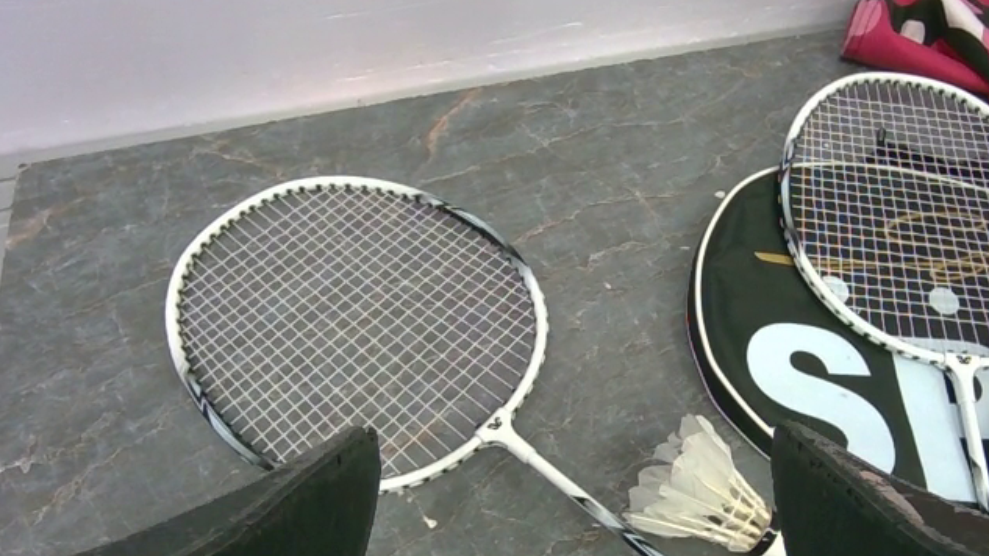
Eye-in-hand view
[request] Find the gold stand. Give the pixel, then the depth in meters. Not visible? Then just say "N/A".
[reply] N/A
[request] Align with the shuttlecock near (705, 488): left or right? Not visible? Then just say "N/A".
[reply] right
